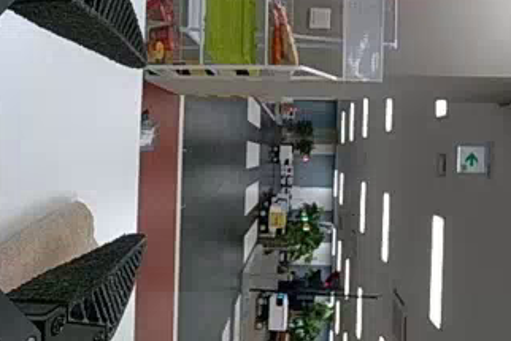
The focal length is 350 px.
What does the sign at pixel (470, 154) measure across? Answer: 0.25 m
